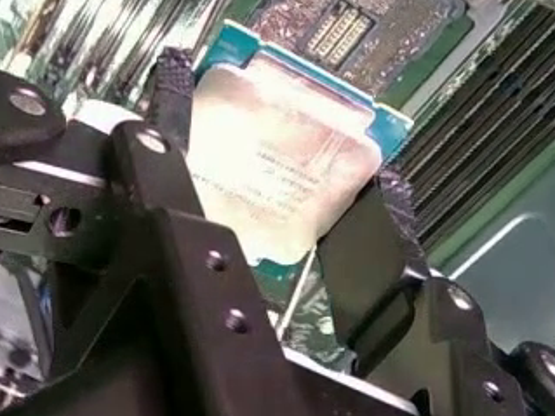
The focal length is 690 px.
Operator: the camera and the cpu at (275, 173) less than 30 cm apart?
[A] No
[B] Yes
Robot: [B] Yes
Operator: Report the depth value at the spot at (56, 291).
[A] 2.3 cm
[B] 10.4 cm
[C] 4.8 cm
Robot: [B] 10.4 cm
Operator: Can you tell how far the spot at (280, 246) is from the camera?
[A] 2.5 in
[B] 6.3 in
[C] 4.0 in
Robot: [B] 6.3 in
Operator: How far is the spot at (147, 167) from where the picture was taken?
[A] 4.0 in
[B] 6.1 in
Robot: [A] 4.0 in
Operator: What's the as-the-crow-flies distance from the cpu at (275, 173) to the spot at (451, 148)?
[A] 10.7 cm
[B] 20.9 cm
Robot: [A] 10.7 cm
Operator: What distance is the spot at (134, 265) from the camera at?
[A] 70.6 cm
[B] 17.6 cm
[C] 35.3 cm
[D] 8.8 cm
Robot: [D] 8.8 cm
